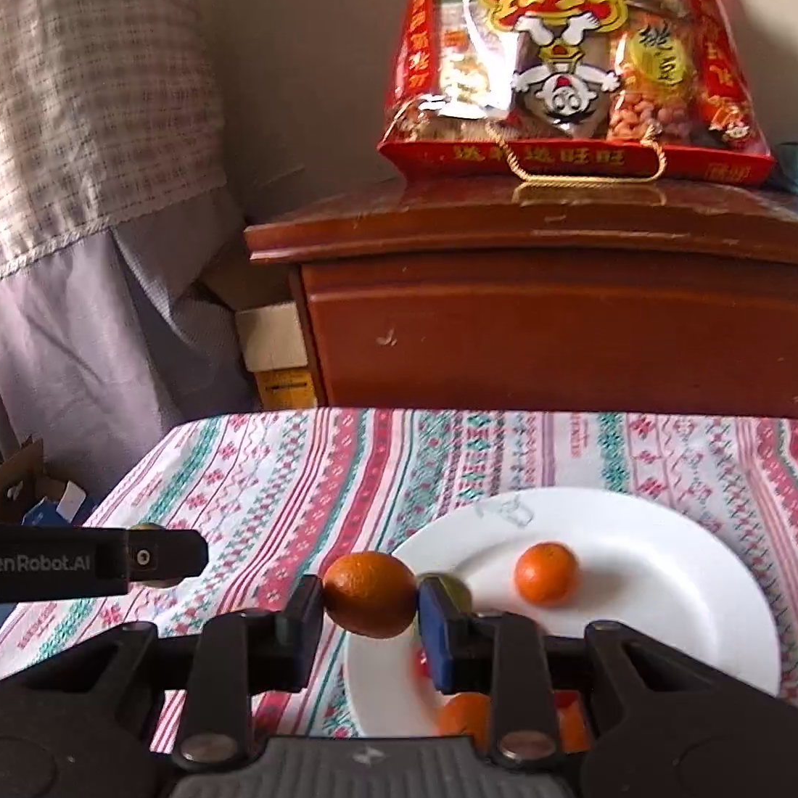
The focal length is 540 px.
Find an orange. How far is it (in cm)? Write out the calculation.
Position in the image: (368, 587)
Edges: (368, 551), (371, 636)
Size in the image = sqrt((371 - 368)^2 + (636 - 551)^2) = 85 px
Physical size ≈ 2.4 cm
Distance = focal length * physical size / size in the image = 540 * 2.4 / 85 = 15.2 cm
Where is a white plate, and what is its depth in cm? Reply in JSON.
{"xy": [654, 571], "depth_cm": 25.4}
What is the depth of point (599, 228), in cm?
29.0
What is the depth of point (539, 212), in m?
0.297
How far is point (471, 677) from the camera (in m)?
0.096
